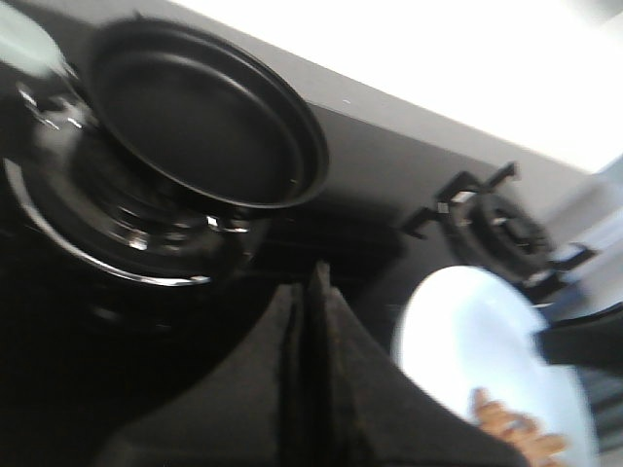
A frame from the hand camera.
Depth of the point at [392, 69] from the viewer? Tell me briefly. Roughly 68.9cm.
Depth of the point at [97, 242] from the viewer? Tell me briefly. Roughly 29.3cm.
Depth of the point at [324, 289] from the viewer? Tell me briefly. Roughly 11.0cm.
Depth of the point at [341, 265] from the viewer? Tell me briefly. Roughly 41.1cm.
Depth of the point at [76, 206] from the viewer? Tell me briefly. Roughly 30.0cm.
